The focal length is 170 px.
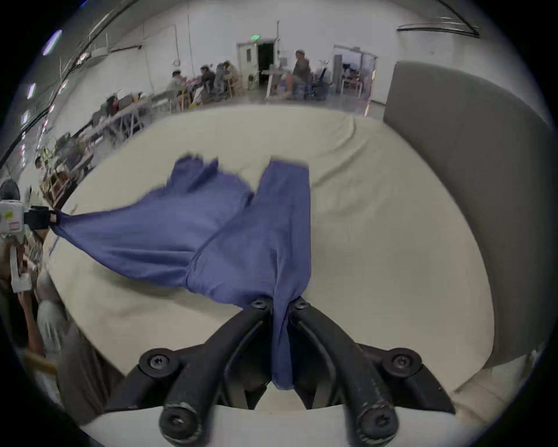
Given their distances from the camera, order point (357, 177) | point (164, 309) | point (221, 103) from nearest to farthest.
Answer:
1. point (164, 309)
2. point (357, 177)
3. point (221, 103)

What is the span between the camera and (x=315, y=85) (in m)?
3.23

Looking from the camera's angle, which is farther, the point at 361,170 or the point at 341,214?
the point at 361,170

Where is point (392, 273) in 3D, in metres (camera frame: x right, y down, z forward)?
(0.200, 0.087, 0.237)

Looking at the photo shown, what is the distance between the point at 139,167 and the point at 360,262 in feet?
2.62

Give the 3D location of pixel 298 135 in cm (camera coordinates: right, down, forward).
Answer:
(7.6, -34.3, 58.0)

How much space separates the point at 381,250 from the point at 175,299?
367 millimetres

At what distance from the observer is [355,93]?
4.66m

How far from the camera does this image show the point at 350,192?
0.37 meters

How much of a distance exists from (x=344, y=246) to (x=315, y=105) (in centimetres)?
401.5

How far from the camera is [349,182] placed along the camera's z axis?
39.2cm

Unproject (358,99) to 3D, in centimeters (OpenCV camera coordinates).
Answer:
(297.2, -464.8, 456.9)

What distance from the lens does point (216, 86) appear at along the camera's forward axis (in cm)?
314.7

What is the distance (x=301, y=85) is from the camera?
3.09 meters

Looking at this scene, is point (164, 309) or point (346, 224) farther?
point (346, 224)

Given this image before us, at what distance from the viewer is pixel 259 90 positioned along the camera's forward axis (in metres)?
4.54

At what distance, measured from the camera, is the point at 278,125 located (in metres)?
0.65

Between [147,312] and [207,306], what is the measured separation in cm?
11.8

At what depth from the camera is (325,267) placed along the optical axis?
0.828ft

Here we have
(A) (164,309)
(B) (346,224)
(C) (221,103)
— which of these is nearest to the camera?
(A) (164,309)

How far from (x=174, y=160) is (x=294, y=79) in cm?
382.2

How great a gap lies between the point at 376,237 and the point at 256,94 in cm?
566.9

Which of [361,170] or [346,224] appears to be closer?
[346,224]
